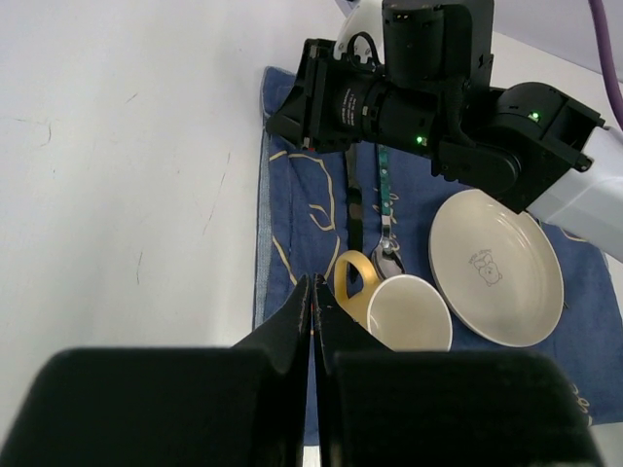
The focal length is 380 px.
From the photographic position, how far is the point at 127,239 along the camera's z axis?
344mm

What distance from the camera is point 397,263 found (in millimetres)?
425

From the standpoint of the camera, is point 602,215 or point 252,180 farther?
point 252,180

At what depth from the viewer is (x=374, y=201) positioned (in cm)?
45.0

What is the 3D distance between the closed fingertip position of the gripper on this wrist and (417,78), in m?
0.183

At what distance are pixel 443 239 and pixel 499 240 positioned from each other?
9.4cm

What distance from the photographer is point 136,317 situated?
327 mm

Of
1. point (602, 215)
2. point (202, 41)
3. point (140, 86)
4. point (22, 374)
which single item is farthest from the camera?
point (202, 41)

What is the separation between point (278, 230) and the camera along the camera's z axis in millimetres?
392

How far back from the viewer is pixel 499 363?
0.033 m

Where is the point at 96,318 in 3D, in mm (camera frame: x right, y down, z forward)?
(-183, 69, 317)

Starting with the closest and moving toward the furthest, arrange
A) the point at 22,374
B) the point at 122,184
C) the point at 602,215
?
1. the point at 602,215
2. the point at 22,374
3. the point at 122,184

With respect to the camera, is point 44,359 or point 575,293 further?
point 575,293

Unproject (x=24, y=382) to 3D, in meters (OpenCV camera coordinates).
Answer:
(-0.221, 0.111, 0.287)

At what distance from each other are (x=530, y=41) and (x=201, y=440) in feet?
3.002

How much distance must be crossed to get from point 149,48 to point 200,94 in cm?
7.5

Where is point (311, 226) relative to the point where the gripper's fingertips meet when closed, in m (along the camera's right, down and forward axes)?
(-0.001, -0.029, 0.257)

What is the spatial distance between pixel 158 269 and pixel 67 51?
247 millimetres

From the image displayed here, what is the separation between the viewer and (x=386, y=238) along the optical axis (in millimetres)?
434

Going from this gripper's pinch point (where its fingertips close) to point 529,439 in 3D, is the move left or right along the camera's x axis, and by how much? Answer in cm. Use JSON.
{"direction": "right", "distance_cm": 1.9}

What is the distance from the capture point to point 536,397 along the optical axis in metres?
0.031

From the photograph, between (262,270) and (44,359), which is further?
(262,270)

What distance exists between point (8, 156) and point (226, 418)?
16.12 inches

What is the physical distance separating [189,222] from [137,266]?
62 millimetres

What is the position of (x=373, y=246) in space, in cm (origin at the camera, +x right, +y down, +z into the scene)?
(6.5, 1.1, 42.6)

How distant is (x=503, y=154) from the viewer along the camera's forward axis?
24.7 centimetres

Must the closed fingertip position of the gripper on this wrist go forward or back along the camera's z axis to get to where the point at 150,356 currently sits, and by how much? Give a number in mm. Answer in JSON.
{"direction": "back", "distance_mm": 115}
